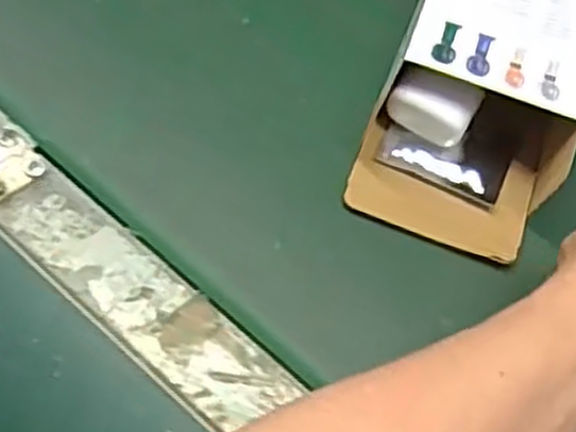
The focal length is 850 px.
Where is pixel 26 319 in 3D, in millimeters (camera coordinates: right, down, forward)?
(-113, 44, 377)

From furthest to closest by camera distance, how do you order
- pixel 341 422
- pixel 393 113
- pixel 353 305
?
1. pixel 393 113
2. pixel 353 305
3. pixel 341 422

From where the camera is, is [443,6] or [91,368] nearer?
[91,368]

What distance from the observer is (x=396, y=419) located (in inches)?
10.05

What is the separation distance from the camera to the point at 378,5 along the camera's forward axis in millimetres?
542

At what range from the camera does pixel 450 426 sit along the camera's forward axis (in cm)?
25.9

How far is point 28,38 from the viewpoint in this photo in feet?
1.522

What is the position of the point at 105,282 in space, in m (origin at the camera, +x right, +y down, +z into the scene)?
(-0.083, 0.030, 0.397)

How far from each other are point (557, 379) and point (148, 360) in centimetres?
17.9

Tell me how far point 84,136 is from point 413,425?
254 millimetres

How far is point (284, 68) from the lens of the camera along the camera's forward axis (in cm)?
50.7

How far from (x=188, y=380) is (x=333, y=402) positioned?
0.450ft

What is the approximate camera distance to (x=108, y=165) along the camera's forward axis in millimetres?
434

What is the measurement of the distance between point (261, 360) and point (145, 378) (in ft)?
0.170

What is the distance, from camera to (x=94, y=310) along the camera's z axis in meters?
0.387

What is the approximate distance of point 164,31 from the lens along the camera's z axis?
49.7 cm

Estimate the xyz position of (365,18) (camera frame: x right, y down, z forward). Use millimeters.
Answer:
(50, -127, 538)

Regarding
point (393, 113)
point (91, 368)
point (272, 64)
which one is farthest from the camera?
point (272, 64)

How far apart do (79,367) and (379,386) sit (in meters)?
0.161

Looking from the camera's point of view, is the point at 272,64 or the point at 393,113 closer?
the point at 393,113

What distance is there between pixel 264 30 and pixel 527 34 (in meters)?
0.161

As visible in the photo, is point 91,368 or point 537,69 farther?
point 537,69

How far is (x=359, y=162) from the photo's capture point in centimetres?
45.4
